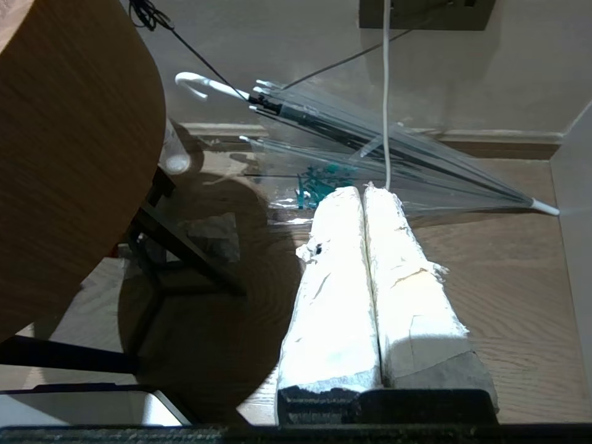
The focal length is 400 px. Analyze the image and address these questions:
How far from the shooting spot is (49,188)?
254 millimetres

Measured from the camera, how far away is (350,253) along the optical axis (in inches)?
3.57

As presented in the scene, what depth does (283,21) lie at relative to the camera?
22.29 inches

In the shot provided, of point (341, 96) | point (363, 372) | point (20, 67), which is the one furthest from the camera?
point (341, 96)

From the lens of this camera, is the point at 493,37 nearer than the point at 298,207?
Yes

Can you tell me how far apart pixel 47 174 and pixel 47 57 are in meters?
0.067

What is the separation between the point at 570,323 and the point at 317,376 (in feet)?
2.600

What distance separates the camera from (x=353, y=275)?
0.085 metres

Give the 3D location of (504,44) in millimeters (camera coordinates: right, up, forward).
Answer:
(304, 260, 558)

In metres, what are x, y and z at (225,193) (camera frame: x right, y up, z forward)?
(-0.147, 0.057, 0.837)

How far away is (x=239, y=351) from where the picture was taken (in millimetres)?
719

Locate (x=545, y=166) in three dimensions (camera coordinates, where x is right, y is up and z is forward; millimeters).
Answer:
(516, 114, 783)

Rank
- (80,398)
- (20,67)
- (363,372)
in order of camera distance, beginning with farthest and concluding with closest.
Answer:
1. (80,398)
2. (20,67)
3. (363,372)

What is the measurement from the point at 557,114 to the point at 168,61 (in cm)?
68.3

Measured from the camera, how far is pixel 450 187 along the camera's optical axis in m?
0.713

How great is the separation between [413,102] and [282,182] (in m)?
0.276

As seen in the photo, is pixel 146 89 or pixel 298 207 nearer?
pixel 146 89

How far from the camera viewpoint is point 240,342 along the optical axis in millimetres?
723

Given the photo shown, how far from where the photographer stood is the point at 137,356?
732mm

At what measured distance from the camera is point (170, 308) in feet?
2.494

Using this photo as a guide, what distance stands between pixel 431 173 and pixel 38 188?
599 millimetres

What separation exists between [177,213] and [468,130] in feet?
1.994

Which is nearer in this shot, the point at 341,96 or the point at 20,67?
the point at 20,67
